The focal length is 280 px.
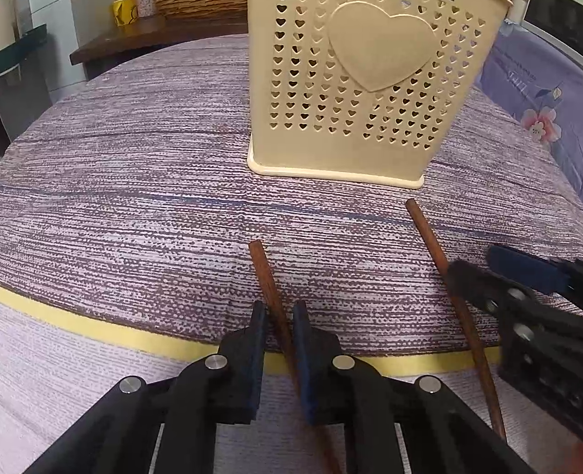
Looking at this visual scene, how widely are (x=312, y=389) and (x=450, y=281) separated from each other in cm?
10.1

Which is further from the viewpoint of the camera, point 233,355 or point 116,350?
point 116,350

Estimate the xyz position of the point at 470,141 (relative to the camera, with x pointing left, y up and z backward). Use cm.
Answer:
(-20.3, 10.7, -25.6)

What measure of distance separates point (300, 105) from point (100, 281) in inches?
5.88

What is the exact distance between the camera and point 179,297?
129 mm

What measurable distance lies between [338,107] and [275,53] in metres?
0.05

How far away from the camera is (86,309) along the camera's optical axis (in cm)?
11.6

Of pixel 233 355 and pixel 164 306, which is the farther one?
pixel 164 306

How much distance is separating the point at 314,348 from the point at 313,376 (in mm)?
14

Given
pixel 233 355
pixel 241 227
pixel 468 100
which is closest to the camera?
pixel 233 355

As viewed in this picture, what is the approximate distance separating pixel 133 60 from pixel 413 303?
47.8 centimetres

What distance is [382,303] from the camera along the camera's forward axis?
0.455 feet

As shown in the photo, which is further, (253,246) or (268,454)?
(253,246)

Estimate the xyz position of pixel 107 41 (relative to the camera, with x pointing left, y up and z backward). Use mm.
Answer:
(462, 503, -468)

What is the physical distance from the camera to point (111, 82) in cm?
27.5

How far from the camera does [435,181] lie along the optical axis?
20.4 centimetres

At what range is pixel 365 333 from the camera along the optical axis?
129 millimetres

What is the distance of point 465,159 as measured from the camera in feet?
0.77

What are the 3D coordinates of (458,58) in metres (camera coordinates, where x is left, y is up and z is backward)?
(-0.091, 0.096, -0.109)

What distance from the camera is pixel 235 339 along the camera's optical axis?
0.297ft

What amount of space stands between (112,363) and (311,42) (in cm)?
18.2

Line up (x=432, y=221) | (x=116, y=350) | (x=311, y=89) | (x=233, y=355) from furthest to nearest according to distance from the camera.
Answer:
(x=432, y=221), (x=311, y=89), (x=116, y=350), (x=233, y=355)

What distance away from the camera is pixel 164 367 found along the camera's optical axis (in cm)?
10.8
